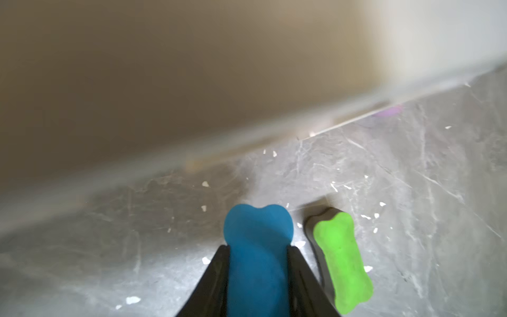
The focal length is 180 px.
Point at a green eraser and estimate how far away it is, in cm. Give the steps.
Pixel: (330, 227)
Edges: (320, 266), (360, 253)
Size in the image = √((360 - 320)² + (266 - 253)²) = 42 px
Real size ≈ 3.5 cm
Distance = focal length · real size / size in the image = 180 · 3.5 / 42 = 15.0 cm
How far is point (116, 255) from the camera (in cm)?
12.8
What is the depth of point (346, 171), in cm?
17.5
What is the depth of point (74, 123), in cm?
12.9
